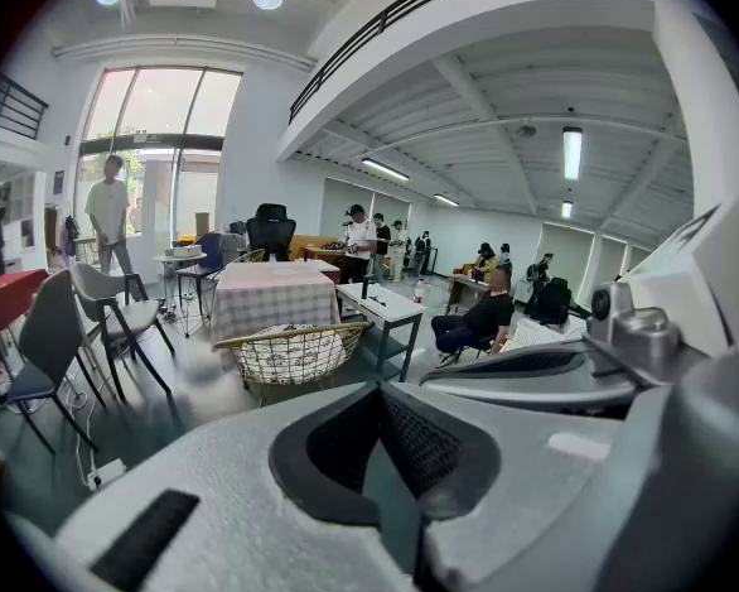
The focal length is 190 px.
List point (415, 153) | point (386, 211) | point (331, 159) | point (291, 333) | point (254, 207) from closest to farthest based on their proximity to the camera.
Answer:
point (291, 333), point (415, 153), point (254, 207), point (331, 159), point (386, 211)

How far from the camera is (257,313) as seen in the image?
2.988 ft

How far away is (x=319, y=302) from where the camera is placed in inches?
43.00

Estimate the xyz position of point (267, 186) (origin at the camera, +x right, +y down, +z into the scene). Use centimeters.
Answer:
(-225.0, -238.9, 356.4)

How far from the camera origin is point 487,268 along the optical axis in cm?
323.7

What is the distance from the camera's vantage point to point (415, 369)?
76.41 inches

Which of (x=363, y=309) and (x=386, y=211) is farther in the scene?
(x=386, y=211)

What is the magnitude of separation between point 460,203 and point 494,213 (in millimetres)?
1122

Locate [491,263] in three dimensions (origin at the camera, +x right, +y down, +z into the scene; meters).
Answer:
(2.335, -0.625, 3.228)

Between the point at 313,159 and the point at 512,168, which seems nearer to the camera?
the point at 512,168

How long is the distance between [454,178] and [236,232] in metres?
5.01

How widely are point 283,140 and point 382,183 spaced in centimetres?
308.1

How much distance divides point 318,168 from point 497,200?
16.246 ft

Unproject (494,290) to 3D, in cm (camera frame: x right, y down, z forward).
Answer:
(125.5, -4.5, 168.7)

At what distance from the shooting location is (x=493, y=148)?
2132 mm

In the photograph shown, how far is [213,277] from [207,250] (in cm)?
76.9

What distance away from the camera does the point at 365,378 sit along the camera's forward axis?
54.55 inches

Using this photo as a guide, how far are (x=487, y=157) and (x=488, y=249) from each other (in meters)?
1.71

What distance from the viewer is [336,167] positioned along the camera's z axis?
4.33 m

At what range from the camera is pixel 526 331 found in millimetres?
1041

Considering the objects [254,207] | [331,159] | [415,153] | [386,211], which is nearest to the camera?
[415,153]

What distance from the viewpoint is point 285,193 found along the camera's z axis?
386.5cm

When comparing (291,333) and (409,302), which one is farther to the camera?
(409,302)
